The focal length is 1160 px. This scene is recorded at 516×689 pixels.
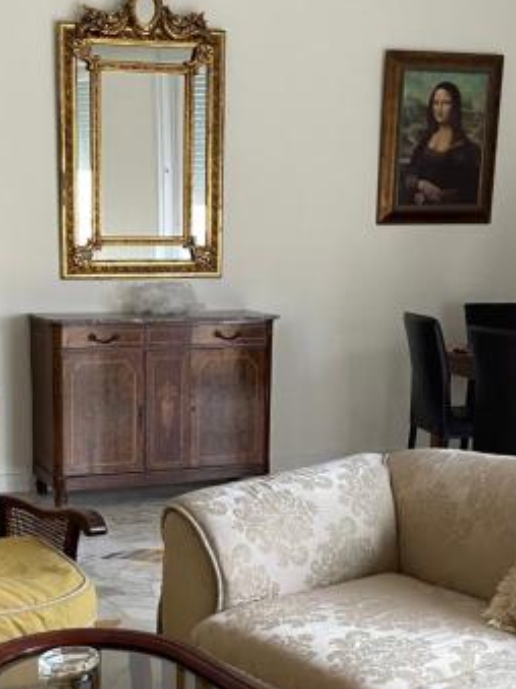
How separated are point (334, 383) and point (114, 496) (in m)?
1.41

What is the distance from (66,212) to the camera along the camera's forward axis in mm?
5663

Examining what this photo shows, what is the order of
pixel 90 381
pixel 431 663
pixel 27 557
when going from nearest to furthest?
pixel 431 663
pixel 27 557
pixel 90 381

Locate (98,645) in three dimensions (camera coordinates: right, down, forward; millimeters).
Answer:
(-359, 680, 2564)

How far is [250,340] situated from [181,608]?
9.03 feet

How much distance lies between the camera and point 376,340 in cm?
648

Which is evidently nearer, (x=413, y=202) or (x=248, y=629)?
(x=248, y=629)

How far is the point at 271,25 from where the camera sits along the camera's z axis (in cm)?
606

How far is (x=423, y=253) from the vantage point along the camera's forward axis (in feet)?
21.5

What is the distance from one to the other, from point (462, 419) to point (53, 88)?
2.49 m

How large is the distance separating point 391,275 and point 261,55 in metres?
1.36

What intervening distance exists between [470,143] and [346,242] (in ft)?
2.97

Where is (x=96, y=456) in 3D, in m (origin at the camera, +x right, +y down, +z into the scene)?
(-0.76, 0.52, 5.37)

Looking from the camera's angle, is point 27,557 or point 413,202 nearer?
point 27,557

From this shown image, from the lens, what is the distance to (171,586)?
3.06 m

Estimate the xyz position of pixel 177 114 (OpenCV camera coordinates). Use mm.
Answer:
(-405, -1132, 5875)

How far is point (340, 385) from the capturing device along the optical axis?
642 centimetres

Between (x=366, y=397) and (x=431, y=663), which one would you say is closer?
(x=431, y=663)

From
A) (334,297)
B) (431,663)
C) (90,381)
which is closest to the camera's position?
(431,663)

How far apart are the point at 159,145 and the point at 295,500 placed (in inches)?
125

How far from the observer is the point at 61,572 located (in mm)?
3062

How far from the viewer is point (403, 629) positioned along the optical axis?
270cm

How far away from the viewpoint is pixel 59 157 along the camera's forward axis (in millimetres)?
5637
